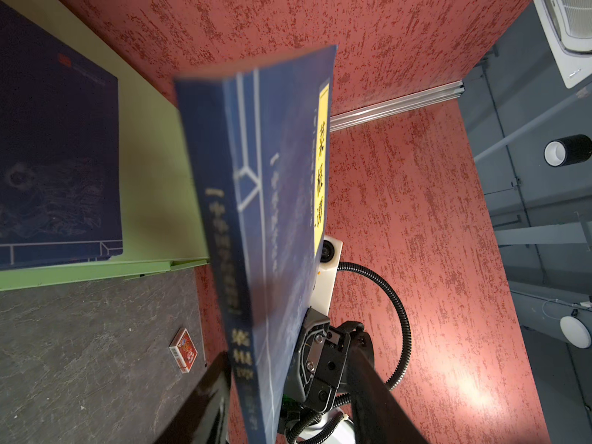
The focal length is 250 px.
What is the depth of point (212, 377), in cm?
7.8
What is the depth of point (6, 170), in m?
0.126
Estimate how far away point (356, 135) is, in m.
0.839
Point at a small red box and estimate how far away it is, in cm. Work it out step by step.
Pixel: (184, 350)
Edges: (176, 334), (191, 368)
Size in the image = √((191 − 176)² + (368 − 334)²) = 37 px
Physical size ≈ 10.4 cm
Distance = focal length × physical size / size in the image = 250 × 10.4 / 37 = 70.3 cm
